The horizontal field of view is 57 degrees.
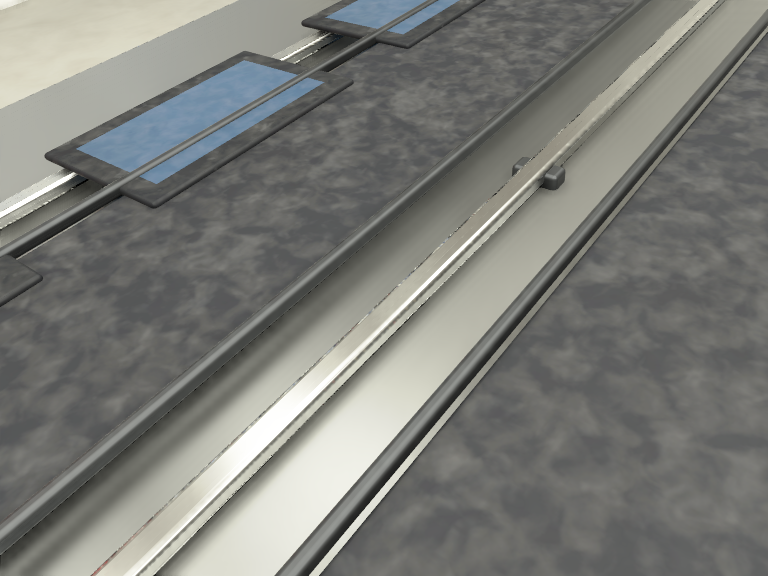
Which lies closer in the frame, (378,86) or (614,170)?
(614,170)

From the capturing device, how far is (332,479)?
93.7 centimetres

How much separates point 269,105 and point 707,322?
1.061m

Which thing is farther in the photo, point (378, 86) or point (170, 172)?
point (378, 86)

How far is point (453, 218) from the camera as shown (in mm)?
1355

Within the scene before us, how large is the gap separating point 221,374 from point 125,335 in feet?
0.536

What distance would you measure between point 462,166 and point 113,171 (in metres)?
0.722

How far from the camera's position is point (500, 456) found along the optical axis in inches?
34.95

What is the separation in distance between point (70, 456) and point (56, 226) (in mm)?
556

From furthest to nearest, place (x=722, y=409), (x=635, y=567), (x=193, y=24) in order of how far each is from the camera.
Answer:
(x=193, y=24), (x=722, y=409), (x=635, y=567)

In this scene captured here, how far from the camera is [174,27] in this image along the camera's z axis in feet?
15.094

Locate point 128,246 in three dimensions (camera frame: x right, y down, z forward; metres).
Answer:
(-0.461, -0.075, 1.283)

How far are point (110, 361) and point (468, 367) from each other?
1.748ft

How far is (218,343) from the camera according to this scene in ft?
3.445

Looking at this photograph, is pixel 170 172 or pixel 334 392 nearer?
pixel 334 392

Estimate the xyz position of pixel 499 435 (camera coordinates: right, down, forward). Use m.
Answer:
(0.148, 0.189, 0.912)

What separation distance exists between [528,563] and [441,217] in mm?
728

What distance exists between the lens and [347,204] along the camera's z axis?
133.2 centimetres

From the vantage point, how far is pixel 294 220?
1306 millimetres

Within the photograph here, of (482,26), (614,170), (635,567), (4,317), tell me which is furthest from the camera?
(482,26)

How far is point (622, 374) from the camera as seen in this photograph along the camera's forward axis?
973 mm

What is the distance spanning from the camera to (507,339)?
1.105m

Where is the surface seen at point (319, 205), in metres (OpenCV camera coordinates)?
(-0.121, -0.155, 1.337)
